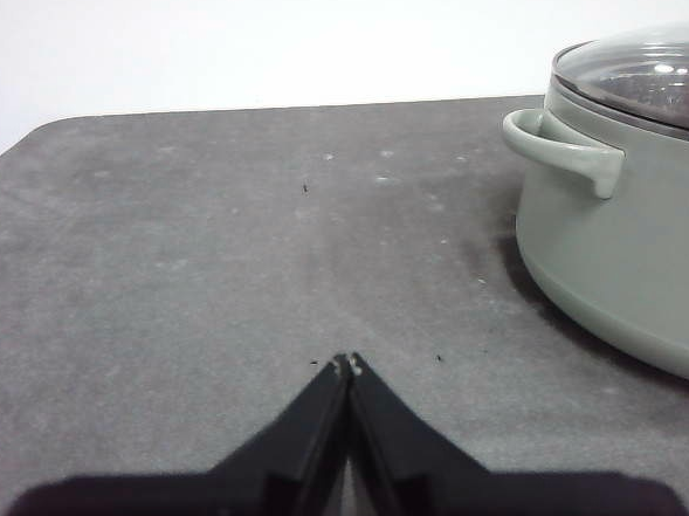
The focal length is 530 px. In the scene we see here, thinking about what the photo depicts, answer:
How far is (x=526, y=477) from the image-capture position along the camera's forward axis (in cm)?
5.6

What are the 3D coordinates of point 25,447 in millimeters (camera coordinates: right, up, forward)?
(-158, -94, 263)

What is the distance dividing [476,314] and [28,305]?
30.2cm

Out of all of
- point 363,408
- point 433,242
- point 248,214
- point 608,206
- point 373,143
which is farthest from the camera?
point 373,143

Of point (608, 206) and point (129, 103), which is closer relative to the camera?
point (608, 206)

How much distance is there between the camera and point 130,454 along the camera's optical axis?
0.845 feet

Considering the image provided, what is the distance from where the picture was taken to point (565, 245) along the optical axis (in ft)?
0.975

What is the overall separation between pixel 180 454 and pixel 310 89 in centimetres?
59.7

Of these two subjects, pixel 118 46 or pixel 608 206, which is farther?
pixel 118 46

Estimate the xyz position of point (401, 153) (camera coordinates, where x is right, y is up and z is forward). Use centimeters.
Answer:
(6.4, 11.6, 59.1)

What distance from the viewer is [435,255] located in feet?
1.338

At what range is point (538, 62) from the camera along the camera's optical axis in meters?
0.765

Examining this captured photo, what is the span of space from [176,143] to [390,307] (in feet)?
1.338

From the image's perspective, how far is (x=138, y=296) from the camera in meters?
0.371

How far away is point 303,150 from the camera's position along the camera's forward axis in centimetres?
61.0

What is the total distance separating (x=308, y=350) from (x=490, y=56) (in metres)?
0.597

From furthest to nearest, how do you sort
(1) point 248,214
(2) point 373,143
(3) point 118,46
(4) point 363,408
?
(3) point 118,46, (2) point 373,143, (1) point 248,214, (4) point 363,408

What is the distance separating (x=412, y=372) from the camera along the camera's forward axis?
0.983 feet

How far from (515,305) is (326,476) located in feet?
0.916

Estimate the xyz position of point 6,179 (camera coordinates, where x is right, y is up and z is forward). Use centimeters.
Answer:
(-35.1, 8.1, 55.6)

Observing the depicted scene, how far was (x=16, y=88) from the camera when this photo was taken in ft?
2.329

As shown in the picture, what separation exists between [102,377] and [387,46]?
1.943 ft

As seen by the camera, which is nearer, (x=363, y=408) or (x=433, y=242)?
(x=363, y=408)
